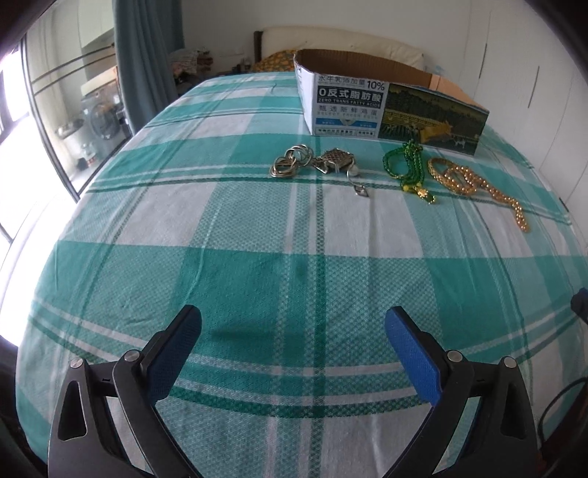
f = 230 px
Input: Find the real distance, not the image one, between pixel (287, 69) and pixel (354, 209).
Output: 77.8 in
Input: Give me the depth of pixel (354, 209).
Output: 6.9 in
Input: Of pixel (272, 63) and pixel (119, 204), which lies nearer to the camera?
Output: Pixel (119, 204)
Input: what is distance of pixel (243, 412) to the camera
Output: 3.5 in
